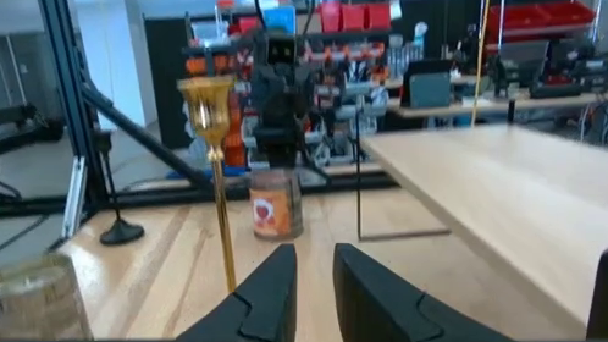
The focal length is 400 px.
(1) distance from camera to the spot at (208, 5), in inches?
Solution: ~156.5 inches.
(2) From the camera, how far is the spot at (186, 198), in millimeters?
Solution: ~754 millimeters.
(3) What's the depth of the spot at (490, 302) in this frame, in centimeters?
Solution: ~41.0 centimeters.
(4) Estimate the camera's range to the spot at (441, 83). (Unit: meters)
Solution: ~2.305 meters.
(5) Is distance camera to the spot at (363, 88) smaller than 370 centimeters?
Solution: Yep.
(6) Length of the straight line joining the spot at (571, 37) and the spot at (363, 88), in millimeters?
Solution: ~2746 millimeters.
